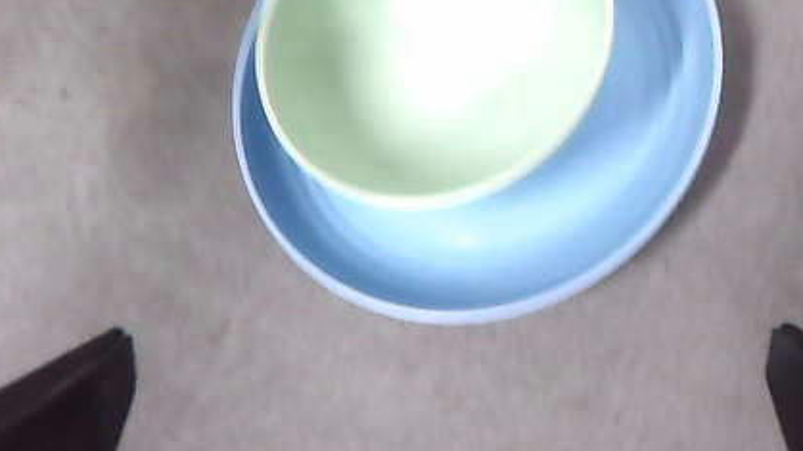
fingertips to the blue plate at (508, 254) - 0.214 m.
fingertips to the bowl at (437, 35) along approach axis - 0.263 m.
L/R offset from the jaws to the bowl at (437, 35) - 0.006 m left.
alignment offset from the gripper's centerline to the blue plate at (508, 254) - 0.022 m right / 0.088 m down.
